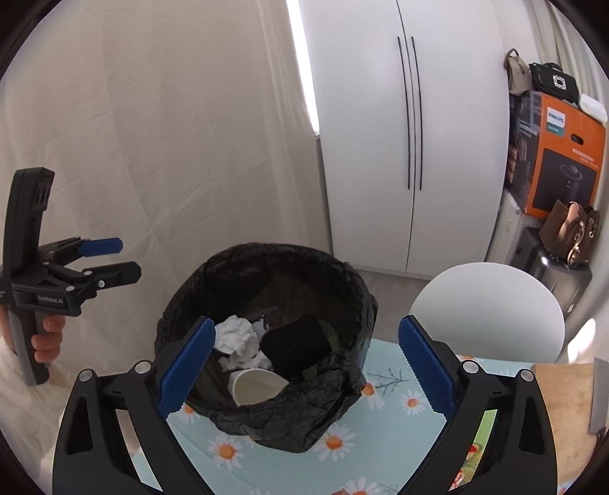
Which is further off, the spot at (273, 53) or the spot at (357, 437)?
the spot at (273, 53)

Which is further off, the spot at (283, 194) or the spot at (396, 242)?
the spot at (396, 242)

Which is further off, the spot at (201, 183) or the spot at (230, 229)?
the spot at (230, 229)

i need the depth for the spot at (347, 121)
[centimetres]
102 centimetres

